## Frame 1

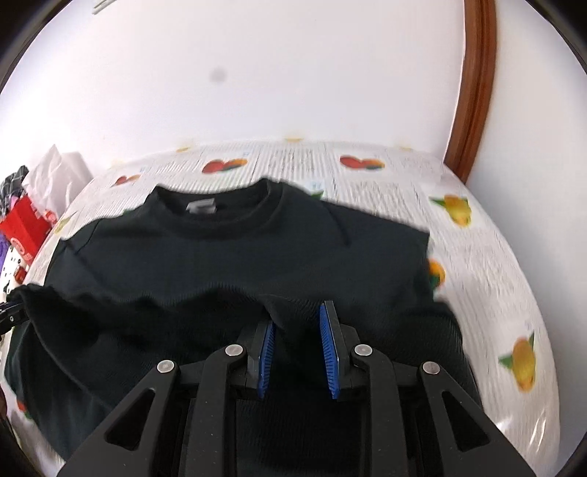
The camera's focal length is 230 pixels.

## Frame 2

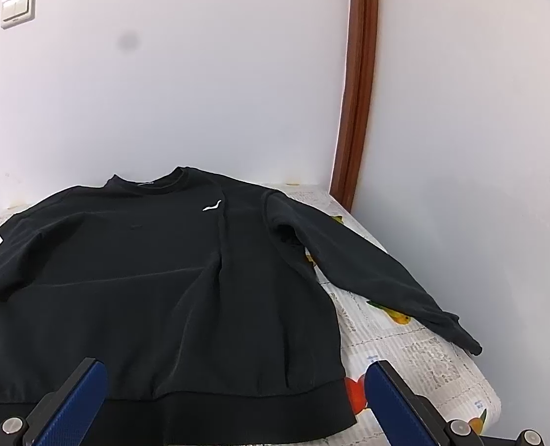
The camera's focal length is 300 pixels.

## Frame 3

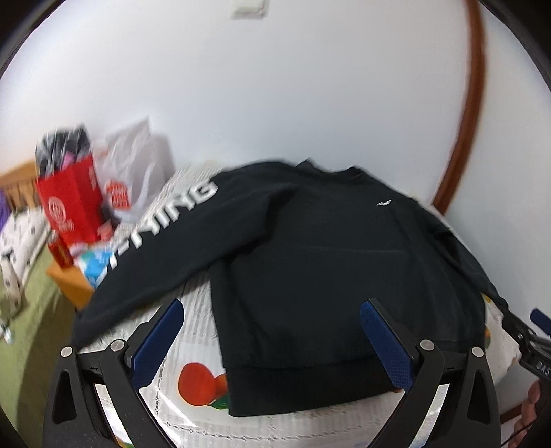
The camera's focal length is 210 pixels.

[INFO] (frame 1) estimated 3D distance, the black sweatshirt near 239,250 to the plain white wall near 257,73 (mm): 360
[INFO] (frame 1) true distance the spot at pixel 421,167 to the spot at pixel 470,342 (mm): 333
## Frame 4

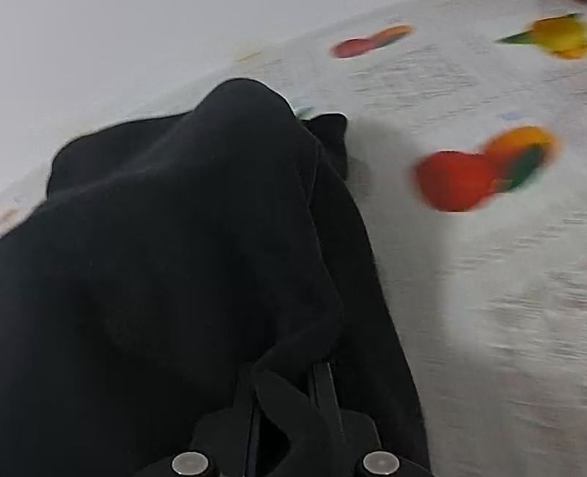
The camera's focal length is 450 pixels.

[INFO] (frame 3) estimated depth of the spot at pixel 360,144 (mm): 602
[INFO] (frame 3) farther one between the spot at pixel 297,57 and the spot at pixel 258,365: spot at pixel 297,57
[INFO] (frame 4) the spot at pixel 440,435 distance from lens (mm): 138
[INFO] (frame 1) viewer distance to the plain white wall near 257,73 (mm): 334
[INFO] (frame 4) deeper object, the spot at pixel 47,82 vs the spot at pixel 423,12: spot at pixel 47,82
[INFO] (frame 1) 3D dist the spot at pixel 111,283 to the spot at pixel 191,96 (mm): 394
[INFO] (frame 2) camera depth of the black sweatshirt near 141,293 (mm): 383
